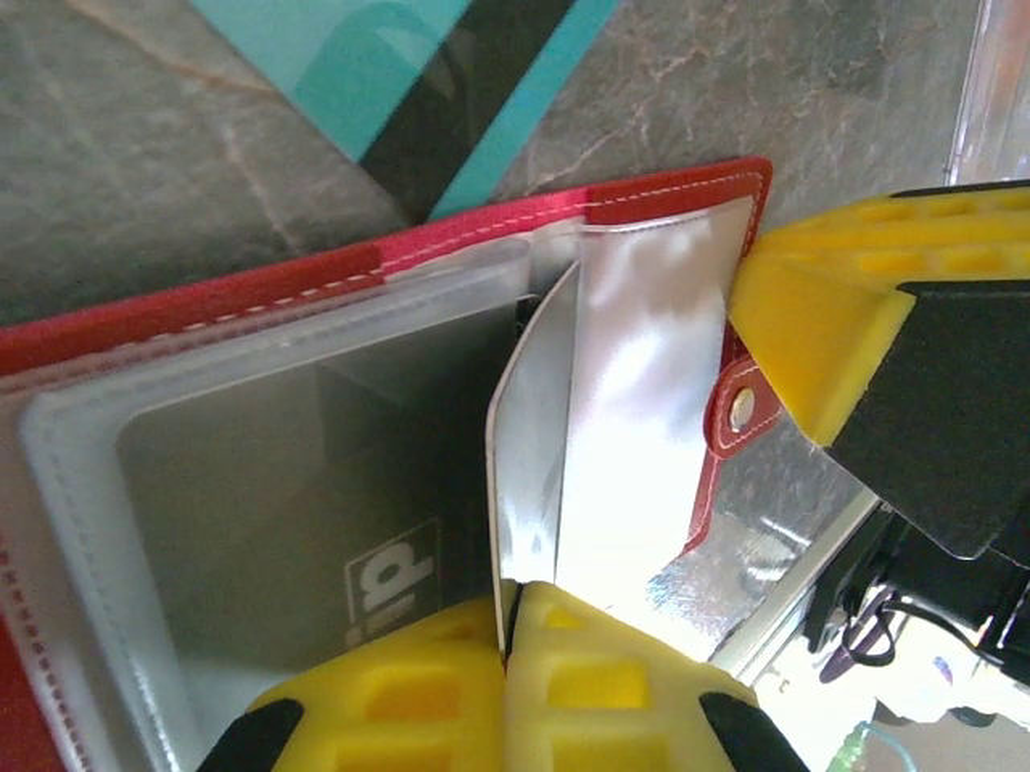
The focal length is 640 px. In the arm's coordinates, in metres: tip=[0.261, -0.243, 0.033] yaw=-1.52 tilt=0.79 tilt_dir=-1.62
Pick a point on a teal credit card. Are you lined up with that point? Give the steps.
Teal credit card: at (430, 89)
Going straight down, the gripper lands at: (444, 564)
Error right in the picture ≈ 0.007 m, ignoring height (the point only appears left of the landing spot because of the viewpoint)
Error up in the picture ≈ 0.071 m
Picture right, in the arm's axes = (cos(yaw), sin(yaw)) = (cos(-1.52), sin(-1.52)) = (0.051, -0.999)
Picture up, in the arm's axes = (-sin(yaw), cos(yaw)) = (0.999, 0.051)
Move = error right × picture right + error up × picture up = 0.007 × (0.051, -0.999) + 0.071 × (0.999, 0.051) = (0.071, -0.003) m
Target = tip + move = (0.261, -0.243) + (0.071, -0.003) = (0.332, -0.246) m
Distance to move = √(0.071² + (-0.003)²) = 0.071 m
Lined up (within 0.02 m)? 0.071 ≥ 0.02, so no
